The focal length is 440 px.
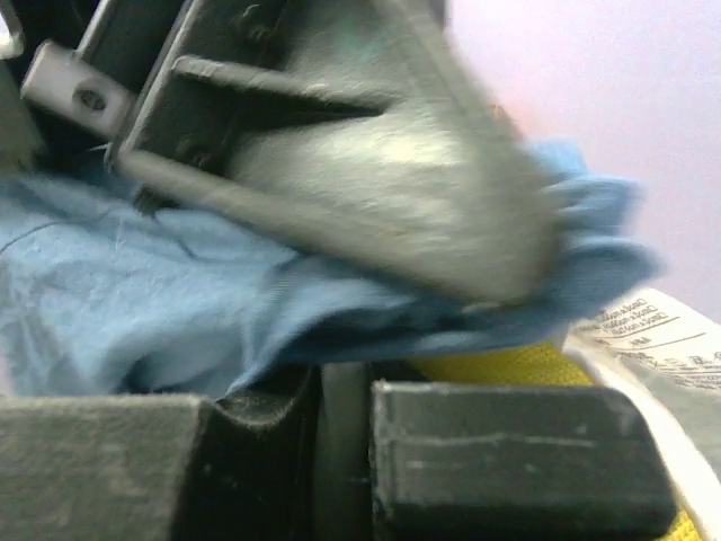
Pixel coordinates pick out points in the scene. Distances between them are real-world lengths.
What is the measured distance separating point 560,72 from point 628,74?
3.76 inches

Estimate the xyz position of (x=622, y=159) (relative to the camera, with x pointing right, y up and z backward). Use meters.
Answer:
(0.313, 0.133, -0.542)

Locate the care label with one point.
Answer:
(648, 329)

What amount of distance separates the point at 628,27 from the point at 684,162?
0.160 m

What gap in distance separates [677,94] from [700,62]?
0.113 feet

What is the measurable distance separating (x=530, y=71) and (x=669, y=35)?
0.195 meters

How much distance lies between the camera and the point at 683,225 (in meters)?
0.505

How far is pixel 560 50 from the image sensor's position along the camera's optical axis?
1.847ft

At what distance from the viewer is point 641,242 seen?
562 millimetres

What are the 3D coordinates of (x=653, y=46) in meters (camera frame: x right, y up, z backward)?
(0.301, 0.233, -0.463)

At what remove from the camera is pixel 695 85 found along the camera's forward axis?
0.441m

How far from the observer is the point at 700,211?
1.584ft

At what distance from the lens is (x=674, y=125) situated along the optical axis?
47.4 centimetres

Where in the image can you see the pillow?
(507, 366)

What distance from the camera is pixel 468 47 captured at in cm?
71.4

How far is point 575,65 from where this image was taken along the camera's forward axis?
1.814ft
